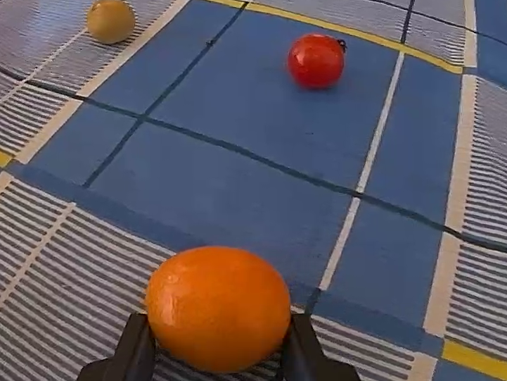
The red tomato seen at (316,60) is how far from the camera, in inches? 7.1in
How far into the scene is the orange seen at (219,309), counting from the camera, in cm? 10.6cm
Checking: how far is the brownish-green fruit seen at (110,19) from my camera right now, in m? 0.204m
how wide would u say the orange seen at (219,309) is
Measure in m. 0.039m
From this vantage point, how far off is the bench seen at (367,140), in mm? 173mm
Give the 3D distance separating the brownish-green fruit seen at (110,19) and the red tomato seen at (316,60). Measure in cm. 10.7cm
